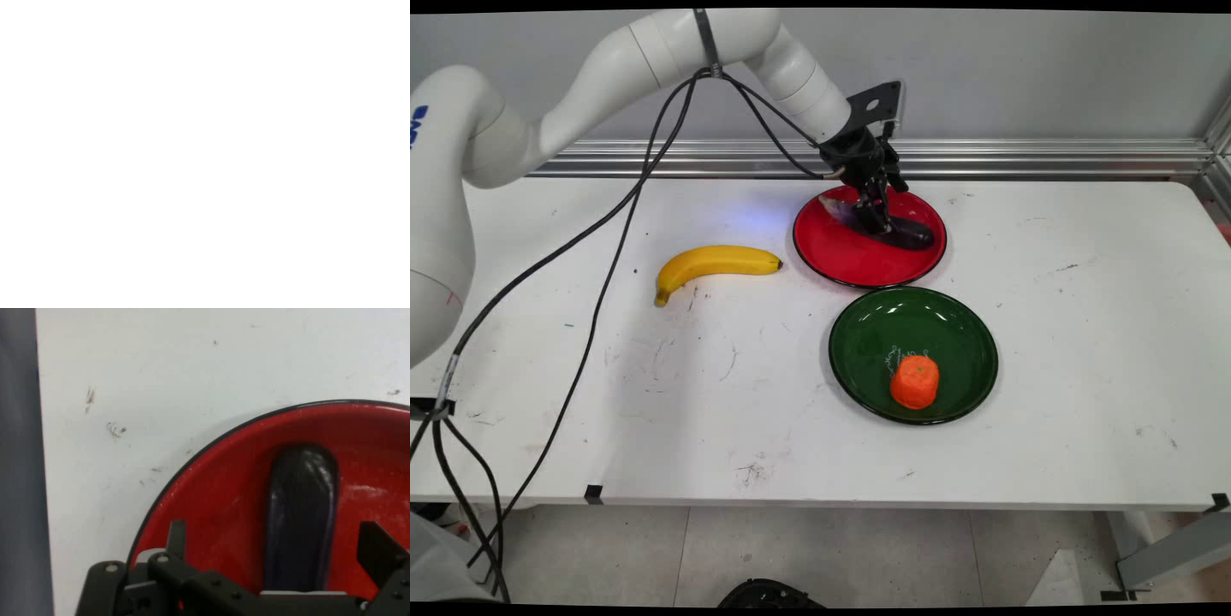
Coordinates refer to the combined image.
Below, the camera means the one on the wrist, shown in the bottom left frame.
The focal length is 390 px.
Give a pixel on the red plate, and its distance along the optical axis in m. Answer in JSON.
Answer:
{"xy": [218, 494], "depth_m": 0.255}

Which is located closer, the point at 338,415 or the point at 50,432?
the point at 338,415

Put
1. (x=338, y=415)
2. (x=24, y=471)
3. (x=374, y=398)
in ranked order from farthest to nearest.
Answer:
(x=24, y=471), (x=374, y=398), (x=338, y=415)

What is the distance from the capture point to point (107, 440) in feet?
0.946

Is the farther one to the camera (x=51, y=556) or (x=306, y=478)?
(x=51, y=556)

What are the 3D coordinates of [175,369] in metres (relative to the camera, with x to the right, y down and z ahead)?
(-0.023, -0.069, 0.293)

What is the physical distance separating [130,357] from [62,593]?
7.04 inches

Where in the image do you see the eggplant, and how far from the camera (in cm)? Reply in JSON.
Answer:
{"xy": [301, 501], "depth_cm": 22.2}

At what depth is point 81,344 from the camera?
31.6 cm

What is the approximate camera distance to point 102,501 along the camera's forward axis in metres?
0.276

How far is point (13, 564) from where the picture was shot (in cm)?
27.6

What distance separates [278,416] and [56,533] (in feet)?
0.570

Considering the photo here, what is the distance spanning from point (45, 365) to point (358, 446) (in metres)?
0.247

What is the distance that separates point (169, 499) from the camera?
9.75 inches

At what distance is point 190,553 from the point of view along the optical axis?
253 millimetres

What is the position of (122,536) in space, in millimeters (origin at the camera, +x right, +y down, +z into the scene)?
(-57, 51, 266)

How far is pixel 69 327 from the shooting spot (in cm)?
32.3

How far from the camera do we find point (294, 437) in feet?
0.786

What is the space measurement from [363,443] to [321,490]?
42 millimetres
